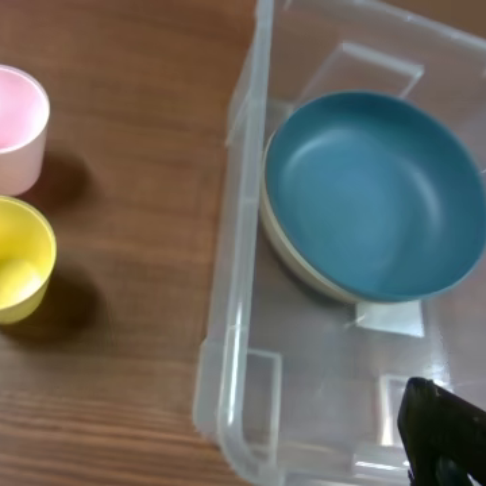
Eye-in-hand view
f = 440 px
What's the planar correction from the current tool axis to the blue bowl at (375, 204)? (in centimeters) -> Move the gripper 18.0 centimeters right and 8.2 centimeters down.
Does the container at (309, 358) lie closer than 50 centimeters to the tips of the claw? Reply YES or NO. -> YES.
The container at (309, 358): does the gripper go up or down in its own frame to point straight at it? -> In the gripper frame, pointing straight at the container at (309, 358) requires the gripper to move down.
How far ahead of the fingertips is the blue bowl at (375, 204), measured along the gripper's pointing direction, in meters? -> Estimated 0.333 meters.
